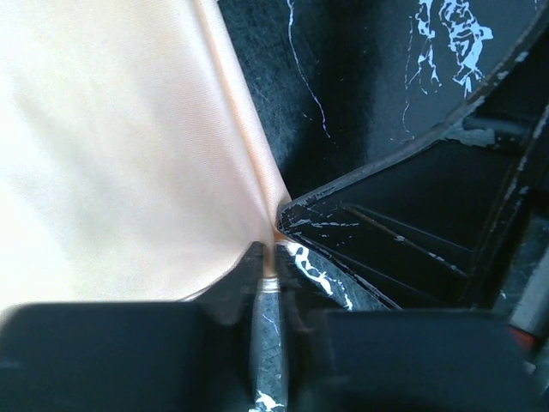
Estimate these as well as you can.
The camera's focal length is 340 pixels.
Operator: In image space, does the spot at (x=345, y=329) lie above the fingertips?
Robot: No.
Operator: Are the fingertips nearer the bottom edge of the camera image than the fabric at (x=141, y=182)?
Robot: Yes.
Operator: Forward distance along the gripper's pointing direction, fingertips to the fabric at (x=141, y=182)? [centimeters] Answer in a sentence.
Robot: The forward distance from the fingertips along the gripper's axis to the fabric at (x=141, y=182) is 1.0 centimeters.
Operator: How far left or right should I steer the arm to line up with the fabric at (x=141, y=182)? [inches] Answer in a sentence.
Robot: The side-to-side move that centers the gripper on the fabric at (x=141, y=182) is 2.0 inches to the left.
